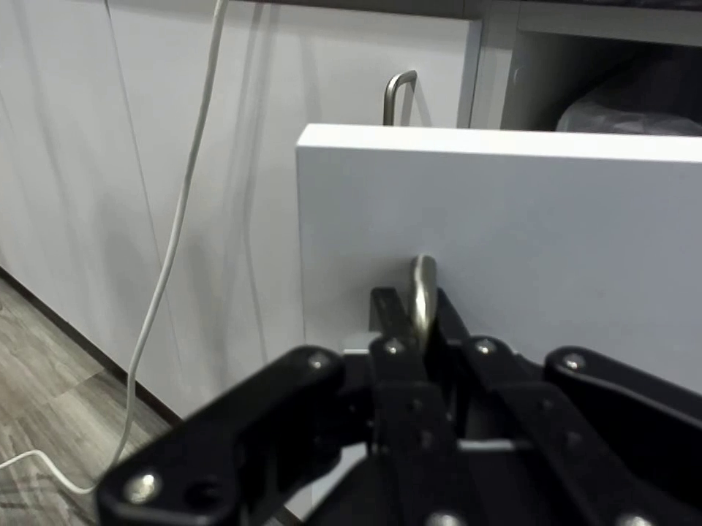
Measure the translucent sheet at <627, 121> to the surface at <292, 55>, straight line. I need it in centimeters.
25.5 cm.
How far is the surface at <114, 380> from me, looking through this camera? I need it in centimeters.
121.3 cm.
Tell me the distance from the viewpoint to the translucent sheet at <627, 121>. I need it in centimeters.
35.6 cm.
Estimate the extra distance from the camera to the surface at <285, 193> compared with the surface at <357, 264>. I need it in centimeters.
34.3 cm.
